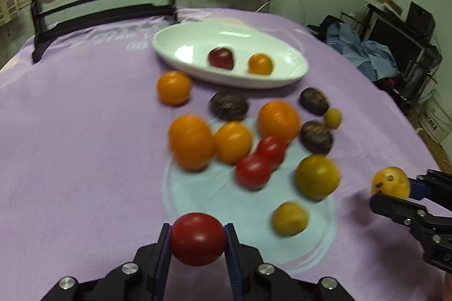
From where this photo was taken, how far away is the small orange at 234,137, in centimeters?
17.2 centimeters

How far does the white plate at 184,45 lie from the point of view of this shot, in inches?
12.7 inches

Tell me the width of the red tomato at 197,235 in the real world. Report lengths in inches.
1.1 inches

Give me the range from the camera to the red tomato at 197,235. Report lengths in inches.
4.0 inches

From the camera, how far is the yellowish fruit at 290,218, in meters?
0.138 meters

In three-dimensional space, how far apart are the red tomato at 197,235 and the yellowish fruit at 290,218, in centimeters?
7.6 centimeters

